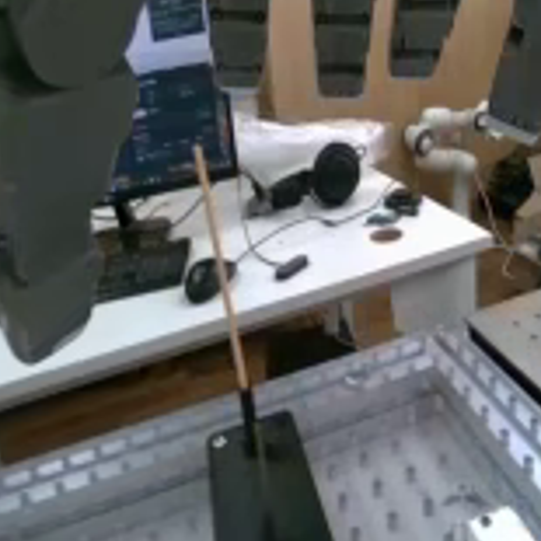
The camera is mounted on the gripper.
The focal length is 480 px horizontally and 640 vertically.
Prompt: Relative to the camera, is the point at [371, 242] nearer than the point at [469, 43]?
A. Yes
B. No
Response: A.

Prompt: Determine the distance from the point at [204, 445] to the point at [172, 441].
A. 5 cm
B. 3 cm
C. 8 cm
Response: B.

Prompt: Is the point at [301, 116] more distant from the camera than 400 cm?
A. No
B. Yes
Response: A.

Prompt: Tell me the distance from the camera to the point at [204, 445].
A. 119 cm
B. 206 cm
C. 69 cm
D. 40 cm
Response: D.

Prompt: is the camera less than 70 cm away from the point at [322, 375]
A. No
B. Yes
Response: B.

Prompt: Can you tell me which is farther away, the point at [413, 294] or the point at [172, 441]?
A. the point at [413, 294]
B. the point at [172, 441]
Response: A.

